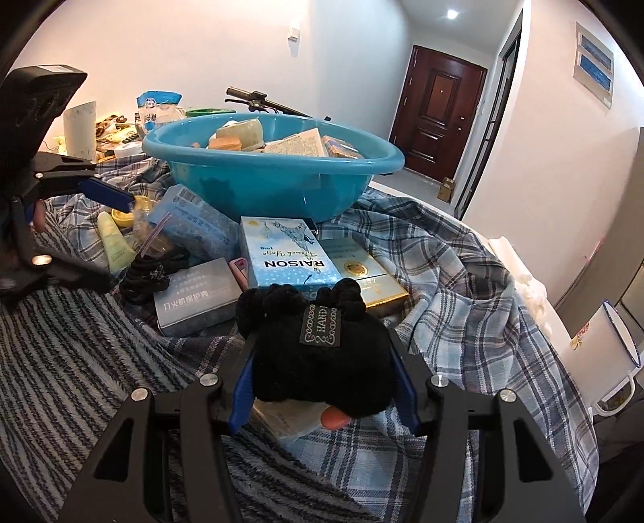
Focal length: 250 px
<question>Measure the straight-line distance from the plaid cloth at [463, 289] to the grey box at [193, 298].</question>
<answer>24.1 cm</answer>
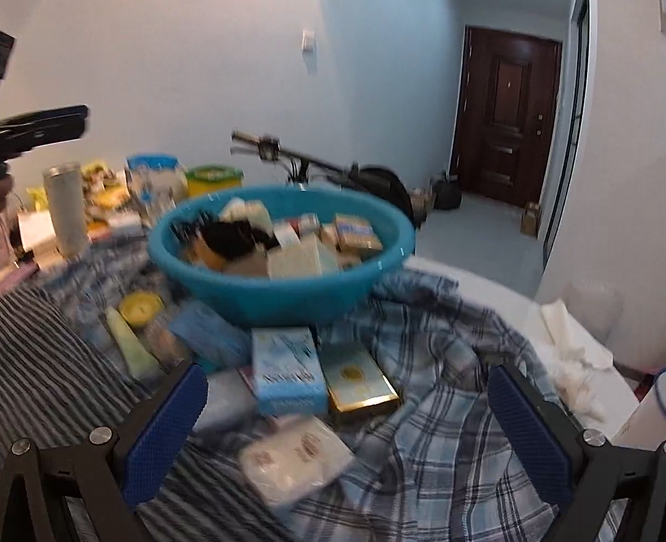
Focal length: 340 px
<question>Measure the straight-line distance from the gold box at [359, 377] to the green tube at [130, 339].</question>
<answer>25.0 cm</answer>
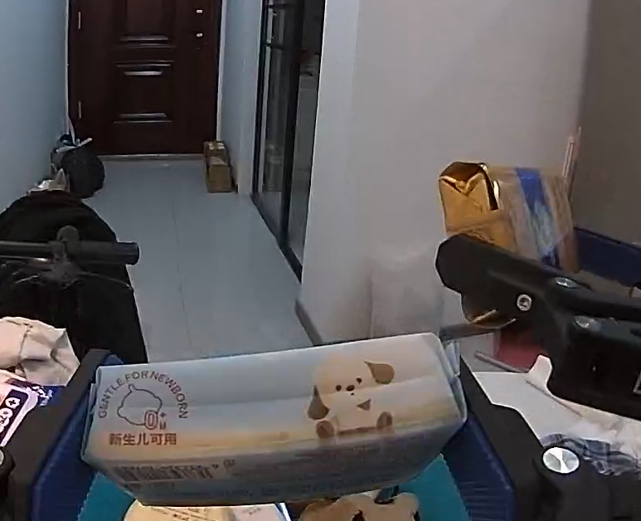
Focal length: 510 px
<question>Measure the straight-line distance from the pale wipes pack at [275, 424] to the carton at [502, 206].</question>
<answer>11.5 cm</answer>
